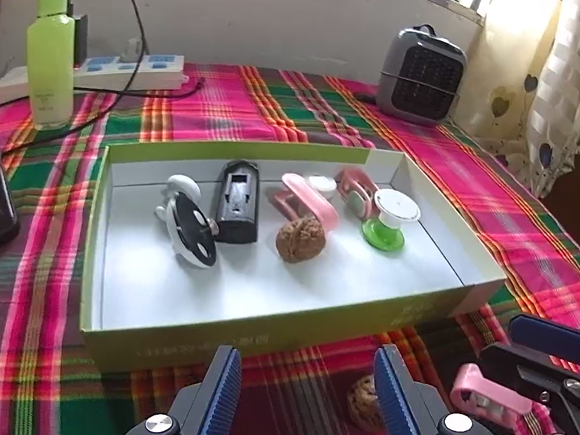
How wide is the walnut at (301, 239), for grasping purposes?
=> About 0.03 metres, judging by the image.
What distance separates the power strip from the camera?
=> Somewhere near 0.35 metres.
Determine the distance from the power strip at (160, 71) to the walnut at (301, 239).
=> Best guess: 0.31 metres.
